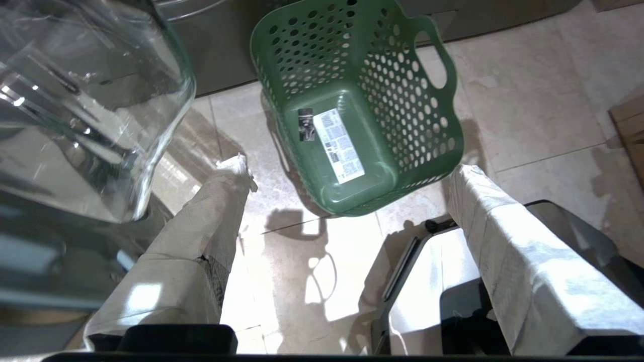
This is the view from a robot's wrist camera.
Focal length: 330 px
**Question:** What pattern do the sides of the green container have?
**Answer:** Its sides are covered with rows of small holes.

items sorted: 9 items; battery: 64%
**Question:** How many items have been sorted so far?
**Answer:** 9 items have been sorted so far.

**Question:** What is the depth value of point x=336, y=154? Roughly is fine. Say it as you would aloud.
**Answer:** eighty-three centimetres

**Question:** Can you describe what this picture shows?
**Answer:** A gripper with two pale, wrapped fingers is above a green plastic basket on a tiled floor, with a large clear container at the left.

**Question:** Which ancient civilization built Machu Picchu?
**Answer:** The Inca

**Question:** I want to know how far the laundry basket @ x=402, y=101 is from the camera. Roughly is fine. Say it as you would aloud.
**Answer:** sixty-nine centimetres

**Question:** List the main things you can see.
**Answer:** Green basket, clear container, gripper fingers, tiled floor

**Question:** Along the viewing direction, how far away is point x=318, y=80? Roughly is fine. Say it as you would aloud.
**Answer:** eighty-one centimetres

**Question:** Along the viewing direction, how far away is point x=618, y=180? Roughly is fine. Say it as you would aloud.
**Answer:** eighty-five centimetres

